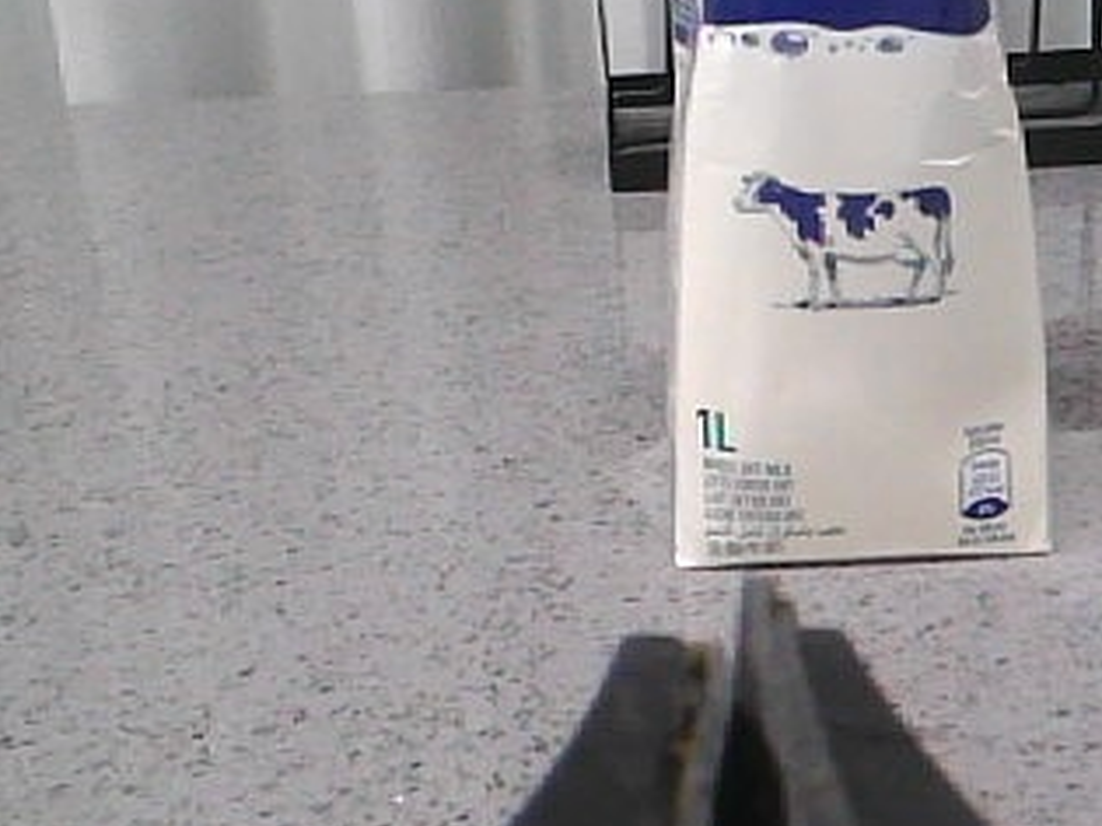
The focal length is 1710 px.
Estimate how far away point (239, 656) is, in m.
0.319
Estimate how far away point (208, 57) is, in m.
0.779
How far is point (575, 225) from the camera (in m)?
0.572
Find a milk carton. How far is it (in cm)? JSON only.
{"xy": [858, 313], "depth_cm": 31.1}
